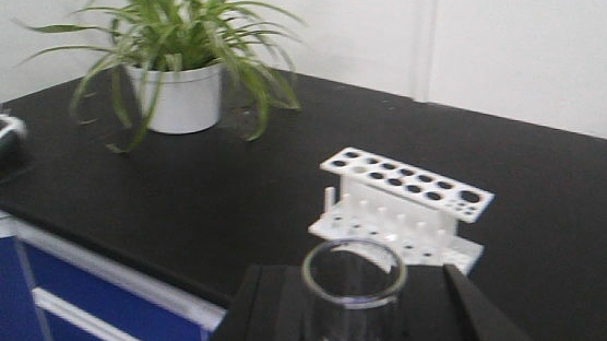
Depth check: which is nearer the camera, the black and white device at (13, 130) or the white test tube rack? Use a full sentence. Of the black and white device at (13, 130) and the white test tube rack, the shallower in depth is the white test tube rack.
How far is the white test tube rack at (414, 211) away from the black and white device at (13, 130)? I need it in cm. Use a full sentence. The distance from the white test tube rack at (414, 211) to the black and white device at (13, 130) is 67.7 centimetres.
